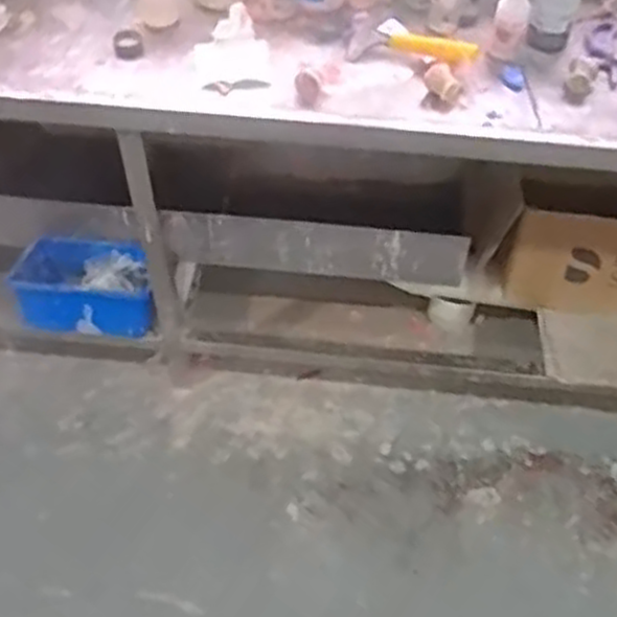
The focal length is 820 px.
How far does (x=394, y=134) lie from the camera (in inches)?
49.34

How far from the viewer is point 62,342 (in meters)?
1.79

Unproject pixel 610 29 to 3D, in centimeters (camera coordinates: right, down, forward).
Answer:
(49.0, -45.2, 135.5)

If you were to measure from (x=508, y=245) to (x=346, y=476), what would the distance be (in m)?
0.56

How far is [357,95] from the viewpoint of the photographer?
123.9 cm

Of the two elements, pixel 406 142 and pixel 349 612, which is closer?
pixel 406 142

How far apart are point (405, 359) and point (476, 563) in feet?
1.58

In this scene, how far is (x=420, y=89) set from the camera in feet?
4.17

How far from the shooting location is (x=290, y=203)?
6.195ft

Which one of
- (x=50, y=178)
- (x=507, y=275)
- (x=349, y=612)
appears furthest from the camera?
(x=50, y=178)

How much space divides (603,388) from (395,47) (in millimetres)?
790

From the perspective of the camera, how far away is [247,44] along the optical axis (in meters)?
1.31

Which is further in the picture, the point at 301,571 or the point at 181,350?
the point at 181,350

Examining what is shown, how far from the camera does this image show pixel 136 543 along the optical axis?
1.67 meters

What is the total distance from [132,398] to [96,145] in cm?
55.6

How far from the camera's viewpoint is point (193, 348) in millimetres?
1733

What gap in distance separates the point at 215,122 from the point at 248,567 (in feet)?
2.84

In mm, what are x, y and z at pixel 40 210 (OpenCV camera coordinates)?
(-569, -207, 1760)

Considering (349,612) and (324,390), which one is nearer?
(349,612)

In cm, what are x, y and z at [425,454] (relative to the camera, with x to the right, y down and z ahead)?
(23.9, 29.9, 167.4)

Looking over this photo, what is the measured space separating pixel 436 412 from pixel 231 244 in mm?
555

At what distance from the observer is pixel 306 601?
1.55 meters

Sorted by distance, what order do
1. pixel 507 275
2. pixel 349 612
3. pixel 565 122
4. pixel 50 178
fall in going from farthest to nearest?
pixel 50 178 → pixel 507 275 → pixel 349 612 → pixel 565 122
